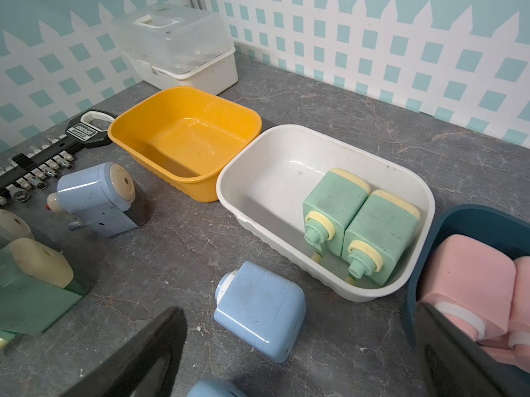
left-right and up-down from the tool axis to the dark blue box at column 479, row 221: Right by 20 cm, down by 5 cm
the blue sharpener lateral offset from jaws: Left by 3 cm
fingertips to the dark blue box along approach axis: 15 cm
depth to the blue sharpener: 19 cm
